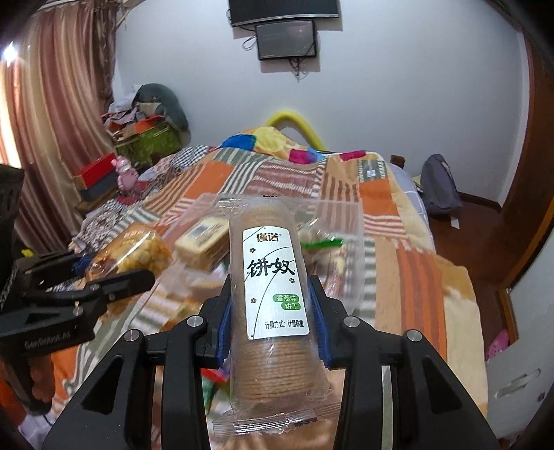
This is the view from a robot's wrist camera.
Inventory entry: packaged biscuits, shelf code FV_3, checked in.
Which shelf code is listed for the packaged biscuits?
FV_3

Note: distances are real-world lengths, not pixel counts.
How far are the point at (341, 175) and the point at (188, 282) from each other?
21.7 inches

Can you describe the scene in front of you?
I see a room with a bed covered in a striped, colourful cloth, with a clear container of packaged items on it. A long packet with a white label is held up close in front of me, and a black robotic hand on the left is holding another packet. There are pale walls, a curtain on the left and a dark bag on the right near the wall.

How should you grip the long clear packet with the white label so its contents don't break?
Gently, with a light, even squeeze

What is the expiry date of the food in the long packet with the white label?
I can't tell the expiry date from this photo.

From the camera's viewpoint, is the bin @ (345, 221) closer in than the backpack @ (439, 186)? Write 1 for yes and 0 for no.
1

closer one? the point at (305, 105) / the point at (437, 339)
the point at (437, 339)

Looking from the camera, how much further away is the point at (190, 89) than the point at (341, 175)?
28.9 inches

